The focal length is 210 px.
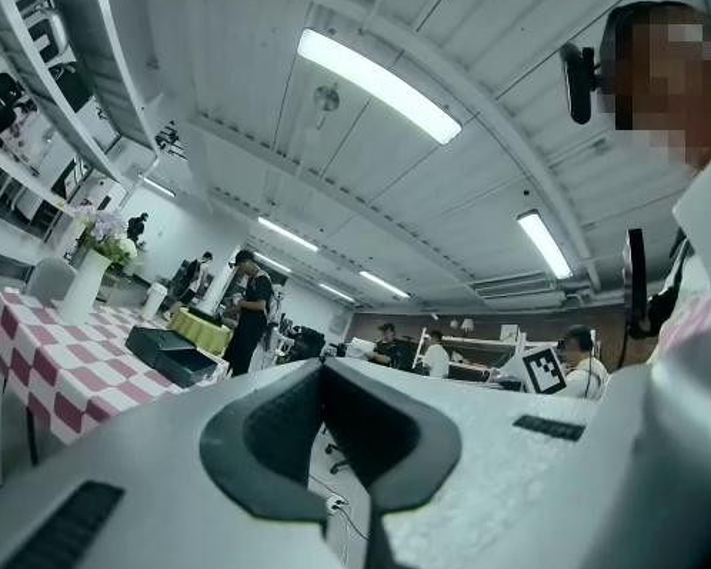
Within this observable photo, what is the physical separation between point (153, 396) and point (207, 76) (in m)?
2.898

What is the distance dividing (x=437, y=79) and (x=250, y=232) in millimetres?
4498

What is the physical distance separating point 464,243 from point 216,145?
3.994 meters

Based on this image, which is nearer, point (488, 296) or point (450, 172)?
point (450, 172)

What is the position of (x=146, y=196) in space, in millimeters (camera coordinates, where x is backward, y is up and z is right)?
(-3283, 1897, -4779)

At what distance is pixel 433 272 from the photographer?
13.408 feet

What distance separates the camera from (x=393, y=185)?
238.2 centimetres

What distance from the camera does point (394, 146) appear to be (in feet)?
6.116

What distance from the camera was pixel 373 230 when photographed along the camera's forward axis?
3.411 m

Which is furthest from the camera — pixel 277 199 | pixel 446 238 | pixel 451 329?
pixel 451 329

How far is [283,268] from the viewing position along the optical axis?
184.29 inches

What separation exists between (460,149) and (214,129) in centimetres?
287.8

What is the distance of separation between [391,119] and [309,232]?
2979 mm

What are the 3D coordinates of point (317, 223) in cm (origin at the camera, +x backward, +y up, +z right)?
(-378.0, 110.8, -67.9)

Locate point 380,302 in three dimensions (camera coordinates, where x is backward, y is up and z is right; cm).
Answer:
(-551.0, -45.3, 63.0)

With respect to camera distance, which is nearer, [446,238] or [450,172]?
[450,172]

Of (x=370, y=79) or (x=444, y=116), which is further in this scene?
(x=444, y=116)

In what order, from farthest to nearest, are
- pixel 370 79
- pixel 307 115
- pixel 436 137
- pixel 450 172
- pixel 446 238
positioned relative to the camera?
1. pixel 446 238
2. pixel 450 172
3. pixel 307 115
4. pixel 436 137
5. pixel 370 79

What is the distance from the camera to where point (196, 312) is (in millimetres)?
1958

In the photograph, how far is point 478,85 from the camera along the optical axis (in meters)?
1.042

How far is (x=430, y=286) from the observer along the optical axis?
4745 millimetres

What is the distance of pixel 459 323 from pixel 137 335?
472.1 cm

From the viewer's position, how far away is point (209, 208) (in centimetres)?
387.9
